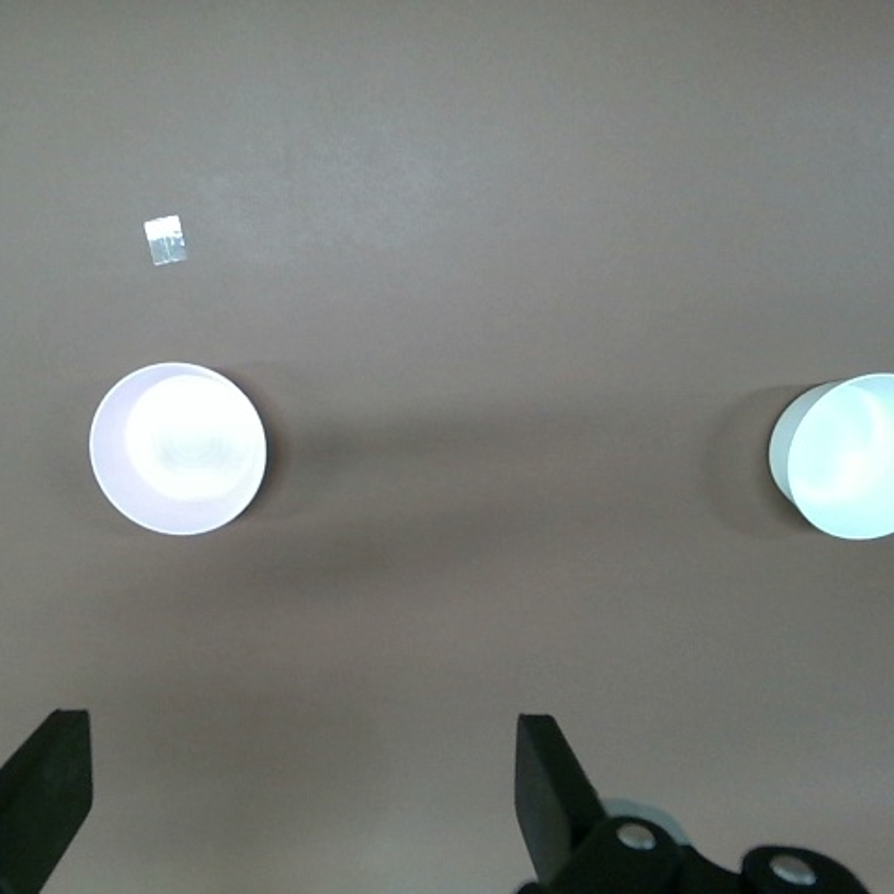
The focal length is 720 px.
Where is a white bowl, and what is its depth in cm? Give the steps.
Position in the image: (853, 455)
Endpoints: (854, 379), (854, 539)
Size in pixels = 539 - 379 = 160 px
Physical size: about 11.7 cm
Distance from the camera = focal length * physical size / size in pixels = 720 * 11.7 / 160 = 52.6 cm
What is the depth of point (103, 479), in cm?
50.4
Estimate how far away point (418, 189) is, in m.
0.49
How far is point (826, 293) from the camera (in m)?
0.51
